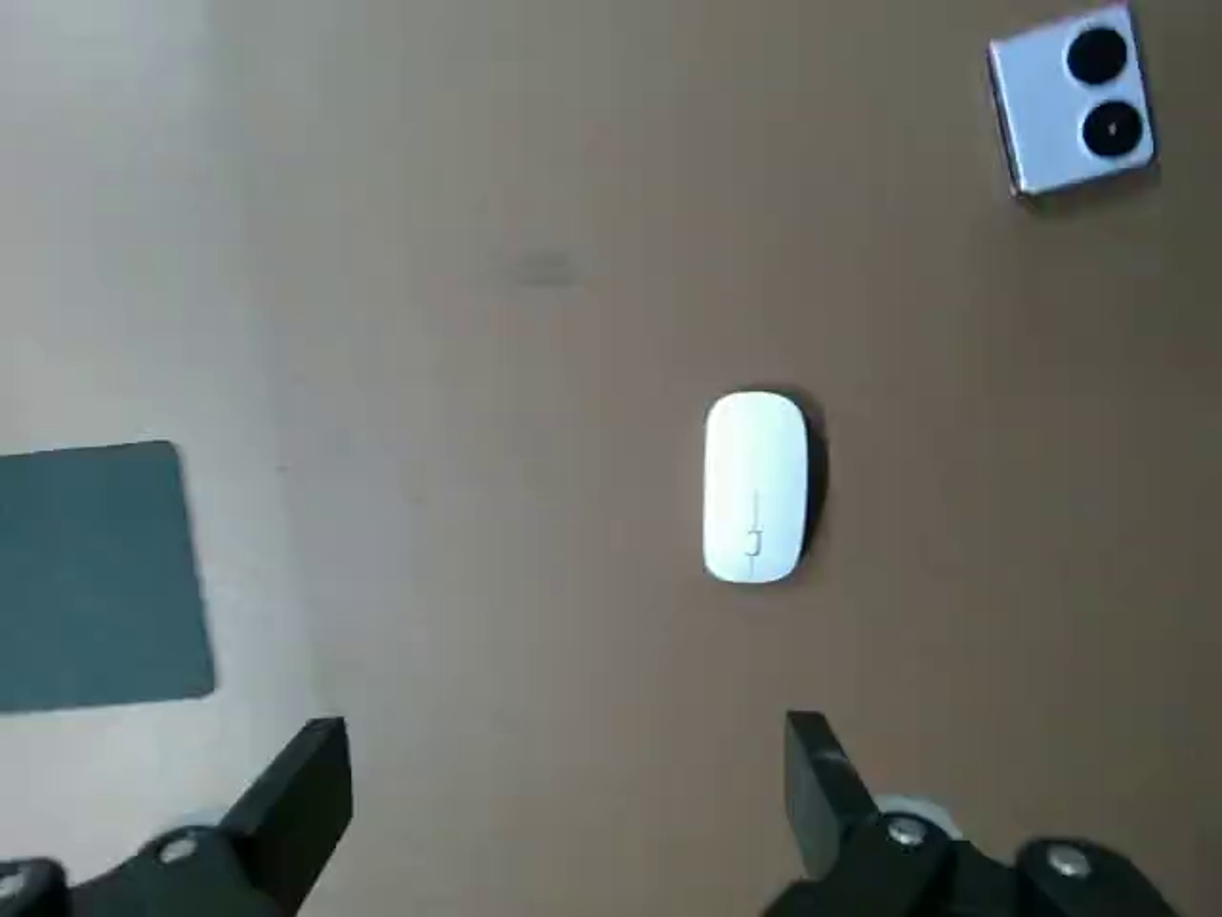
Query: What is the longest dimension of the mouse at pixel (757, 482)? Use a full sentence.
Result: The longest measurement of the mouse at pixel (757, 482) is around 0.111 metres.
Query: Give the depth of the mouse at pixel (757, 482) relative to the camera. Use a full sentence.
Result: From the viewpoint of this photo, the mouse at pixel (757, 482) is 0.418 metres away.
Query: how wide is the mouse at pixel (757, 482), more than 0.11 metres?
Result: Nope.
